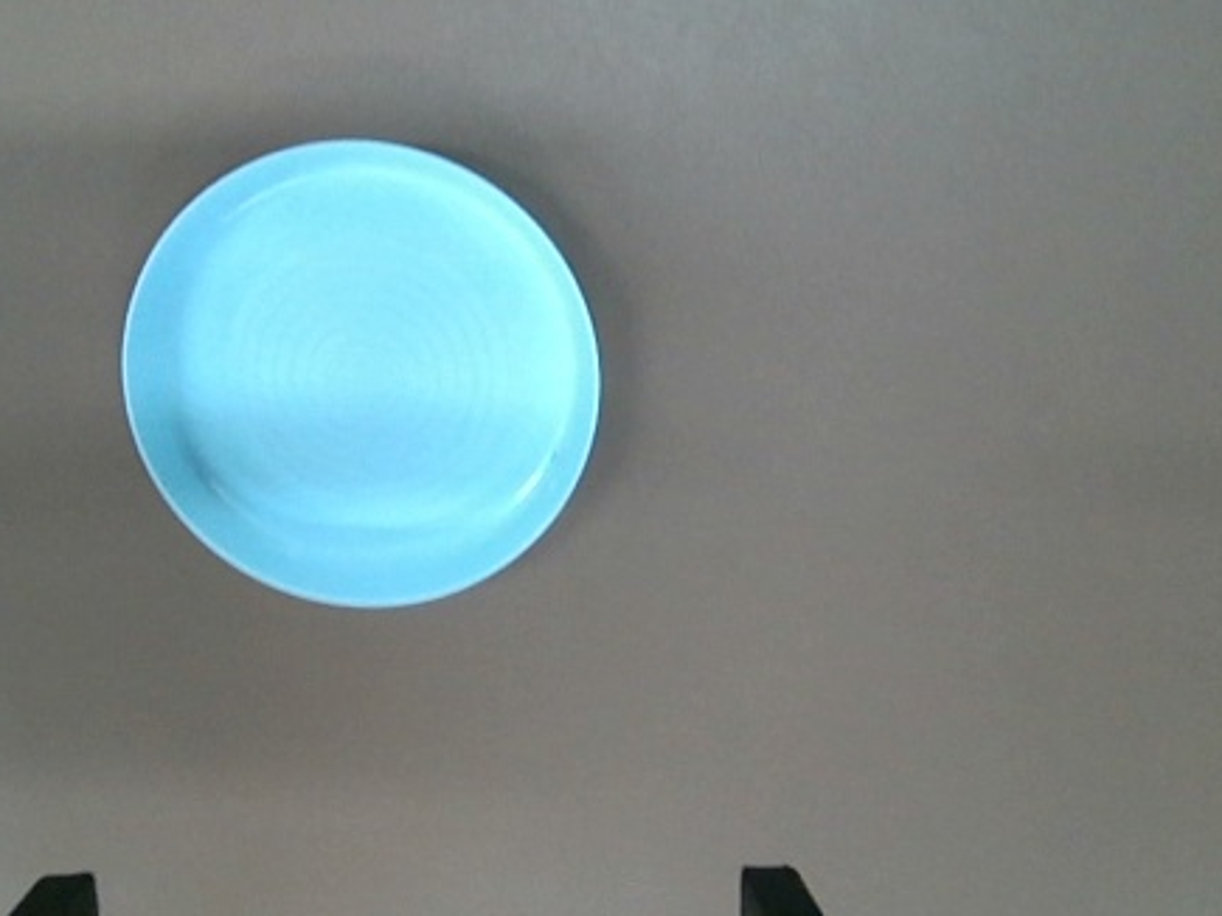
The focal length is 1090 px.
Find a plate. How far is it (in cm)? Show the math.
Position in the image: (363, 349)
Edge pixels: (125, 373), (596, 373)
Size in pixels = 596 - 125 = 471 px
Actual size ≈ 18.3 cm
Depth = focal length × actual size / size in pixels = 1090 × 18.3 / 471 = 42.4 cm
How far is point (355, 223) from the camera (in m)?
0.41
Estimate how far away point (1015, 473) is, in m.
0.44
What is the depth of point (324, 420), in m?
0.44
